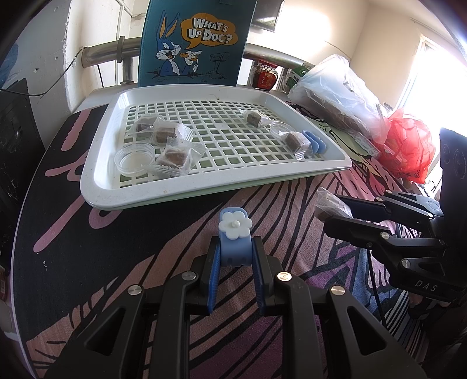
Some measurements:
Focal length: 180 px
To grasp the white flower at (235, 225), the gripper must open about 1 inch.
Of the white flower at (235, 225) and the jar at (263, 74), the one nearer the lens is the white flower.
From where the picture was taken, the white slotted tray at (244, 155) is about 8 inches away.
